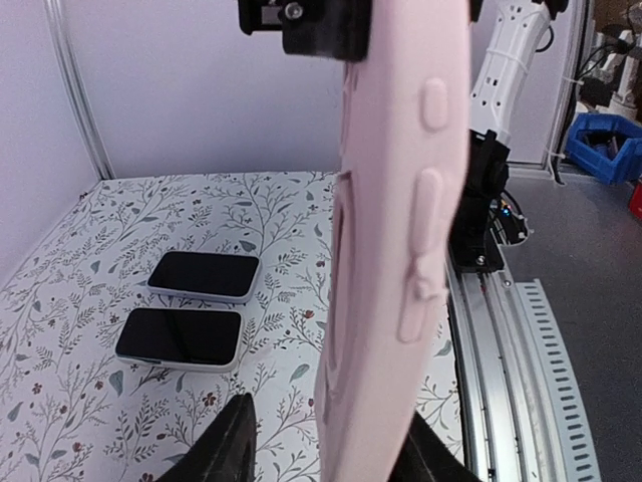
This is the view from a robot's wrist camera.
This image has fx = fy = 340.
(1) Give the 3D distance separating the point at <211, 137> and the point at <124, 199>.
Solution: Looks like 219 mm.
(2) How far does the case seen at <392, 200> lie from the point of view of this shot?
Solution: Close to 44 mm.
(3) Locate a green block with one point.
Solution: This image doesn't seem to have a green block in it.
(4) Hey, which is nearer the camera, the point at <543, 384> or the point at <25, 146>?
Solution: The point at <543, 384>, I think.
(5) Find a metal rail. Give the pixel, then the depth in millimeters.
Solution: <512, 362>, 300 mm
